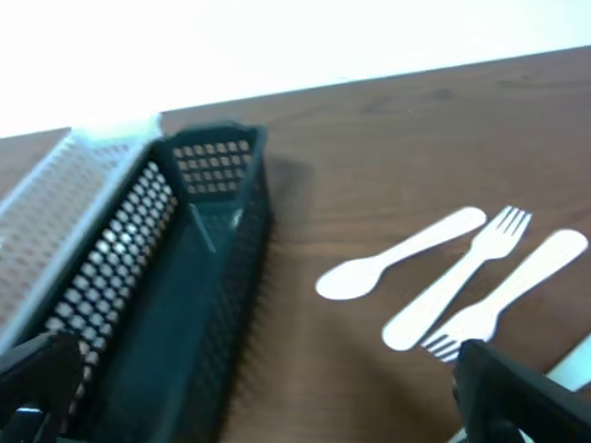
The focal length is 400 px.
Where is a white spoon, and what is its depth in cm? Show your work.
Location: (349, 281)
Edge pixels: (321, 294), (485, 218)
Apparent span = sqrt((485 - 321)**2 + (294 - 218)**2) = 181 px
Actual span ~ 15.6 cm
Distance = focal length * actual span / apparent span = 400 * 15.6 / 181 = 34.5 cm
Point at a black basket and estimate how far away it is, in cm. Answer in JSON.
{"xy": [152, 295], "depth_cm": 36.6}
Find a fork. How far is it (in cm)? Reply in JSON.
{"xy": [496, 239], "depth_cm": 32.1}
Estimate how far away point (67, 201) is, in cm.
44.6
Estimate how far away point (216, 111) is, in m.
0.629
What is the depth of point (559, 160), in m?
0.369
